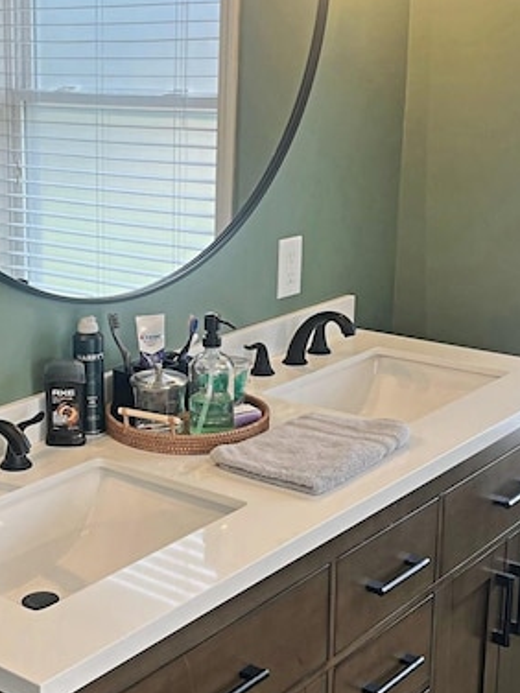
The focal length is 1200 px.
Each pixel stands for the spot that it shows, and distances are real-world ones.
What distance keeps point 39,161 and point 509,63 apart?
1257mm

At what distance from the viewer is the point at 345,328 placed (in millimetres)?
2619

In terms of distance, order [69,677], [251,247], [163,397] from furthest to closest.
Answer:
[251,247] → [163,397] → [69,677]

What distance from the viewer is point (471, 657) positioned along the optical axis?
2.27m

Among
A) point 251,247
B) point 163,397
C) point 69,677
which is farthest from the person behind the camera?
point 251,247

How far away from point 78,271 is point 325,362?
73cm

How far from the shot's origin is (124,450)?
197 cm

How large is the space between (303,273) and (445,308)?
452 mm

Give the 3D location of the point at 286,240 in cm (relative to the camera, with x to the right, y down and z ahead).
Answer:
(5, -22, 253)

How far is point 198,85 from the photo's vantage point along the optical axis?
2145 mm

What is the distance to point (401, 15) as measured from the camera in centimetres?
277

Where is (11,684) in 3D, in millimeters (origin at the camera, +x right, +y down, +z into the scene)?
(-269, 368, 1292)

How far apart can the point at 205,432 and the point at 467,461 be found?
0.46 m

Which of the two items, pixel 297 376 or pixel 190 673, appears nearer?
pixel 190 673

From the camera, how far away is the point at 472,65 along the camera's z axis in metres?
2.75

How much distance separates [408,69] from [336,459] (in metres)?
1.28

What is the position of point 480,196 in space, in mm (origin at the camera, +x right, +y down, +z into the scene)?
(498, -343, 2798)

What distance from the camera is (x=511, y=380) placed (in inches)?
94.8

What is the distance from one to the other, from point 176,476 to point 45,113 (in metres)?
0.61

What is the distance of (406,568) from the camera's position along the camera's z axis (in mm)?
1973

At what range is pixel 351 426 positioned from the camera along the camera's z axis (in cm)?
205

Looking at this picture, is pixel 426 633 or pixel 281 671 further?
pixel 426 633

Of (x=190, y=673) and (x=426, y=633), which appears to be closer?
(x=190, y=673)
